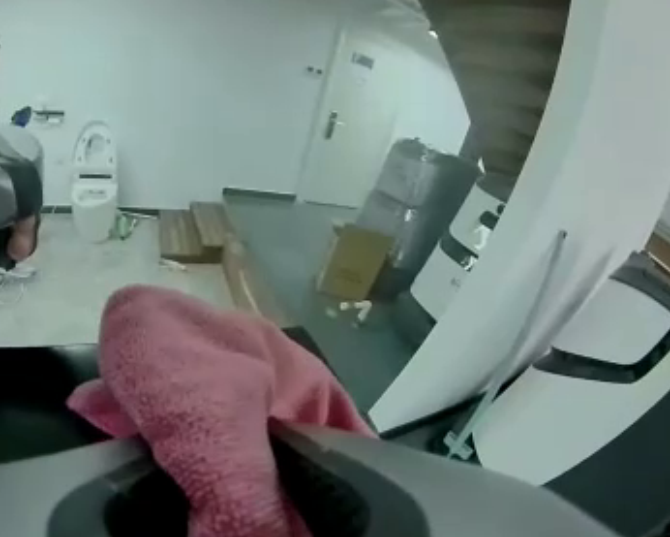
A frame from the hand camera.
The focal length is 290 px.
further back: pixel (436,183) or pixel (297,74) = pixel (297,74)
range delta pixel (126,125) minus pixel (43,336) (feet) = 3.3
range delta pixel (225,121) minus pixel (266,260) (feet) = 1.6
measured depth of pixel (221,101) (feet) = 8.3
pixel (436,183) / pixel (266,260) distance (feet) = 4.3
